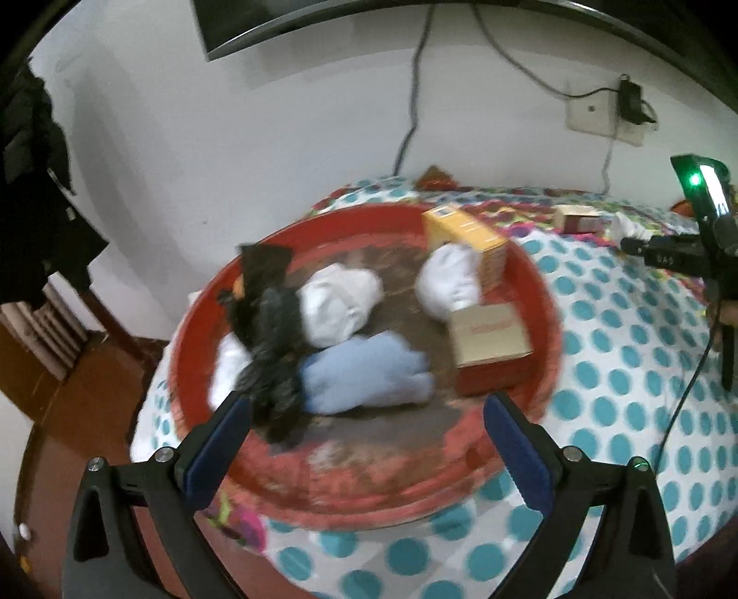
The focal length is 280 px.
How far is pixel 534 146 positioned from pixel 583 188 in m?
0.122

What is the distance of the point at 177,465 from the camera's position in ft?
0.188

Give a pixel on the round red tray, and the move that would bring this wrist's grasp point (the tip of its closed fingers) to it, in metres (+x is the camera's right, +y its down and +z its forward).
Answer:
(544, 295), offset (0.132, -0.048, 0.051)

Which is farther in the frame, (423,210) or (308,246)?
(308,246)

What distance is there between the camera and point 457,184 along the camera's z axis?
414mm

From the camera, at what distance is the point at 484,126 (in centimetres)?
33.7

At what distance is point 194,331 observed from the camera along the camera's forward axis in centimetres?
23.9

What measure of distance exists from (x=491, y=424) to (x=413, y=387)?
0.072 meters

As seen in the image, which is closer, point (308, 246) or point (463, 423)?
point (463, 423)

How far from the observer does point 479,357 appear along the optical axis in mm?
151

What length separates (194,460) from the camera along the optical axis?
0.061 m

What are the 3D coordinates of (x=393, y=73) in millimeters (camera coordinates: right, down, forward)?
(37, -350, 304)

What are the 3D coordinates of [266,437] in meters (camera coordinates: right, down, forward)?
(-0.069, 0.086, 0.173)

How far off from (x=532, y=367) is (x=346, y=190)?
354 mm

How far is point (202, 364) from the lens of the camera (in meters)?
0.233

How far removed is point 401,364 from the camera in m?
0.163

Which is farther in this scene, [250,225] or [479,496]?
[250,225]

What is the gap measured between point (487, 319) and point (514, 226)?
21.2 cm
